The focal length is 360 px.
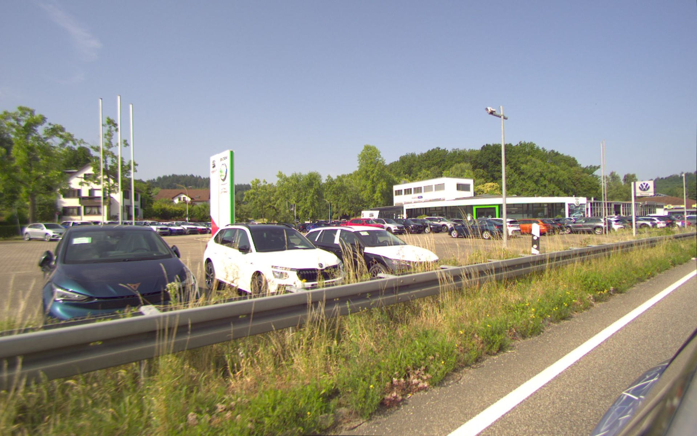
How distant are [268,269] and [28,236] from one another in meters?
34.6

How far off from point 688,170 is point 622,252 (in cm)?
4469

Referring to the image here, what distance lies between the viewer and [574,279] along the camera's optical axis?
21.4ft

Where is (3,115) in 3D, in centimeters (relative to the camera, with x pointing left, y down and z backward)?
(2919, -809, -3092)

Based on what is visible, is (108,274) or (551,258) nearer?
(108,274)

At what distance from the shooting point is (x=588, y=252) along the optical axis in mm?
7663

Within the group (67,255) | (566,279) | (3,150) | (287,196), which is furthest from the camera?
(287,196)

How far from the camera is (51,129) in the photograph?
3228 centimetres

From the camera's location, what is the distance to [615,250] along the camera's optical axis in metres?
8.84

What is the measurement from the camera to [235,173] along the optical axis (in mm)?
24532

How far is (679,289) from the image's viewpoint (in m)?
7.45

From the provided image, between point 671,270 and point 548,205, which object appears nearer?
point 671,270

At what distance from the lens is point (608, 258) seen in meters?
9.21

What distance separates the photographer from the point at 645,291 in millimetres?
7199

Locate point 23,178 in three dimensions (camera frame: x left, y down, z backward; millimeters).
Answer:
(28832, -3049, -32375)

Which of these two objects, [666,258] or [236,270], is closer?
[236,270]

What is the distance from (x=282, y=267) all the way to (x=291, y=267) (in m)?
0.20

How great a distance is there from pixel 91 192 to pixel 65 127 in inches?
1206

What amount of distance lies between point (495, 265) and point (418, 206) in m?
65.0

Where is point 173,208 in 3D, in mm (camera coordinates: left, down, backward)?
(32795, -953, -69447)

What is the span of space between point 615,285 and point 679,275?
400 cm

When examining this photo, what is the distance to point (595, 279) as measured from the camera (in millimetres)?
6695

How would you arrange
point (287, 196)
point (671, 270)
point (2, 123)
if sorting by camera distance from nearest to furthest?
1. point (671, 270)
2. point (2, 123)
3. point (287, 196)
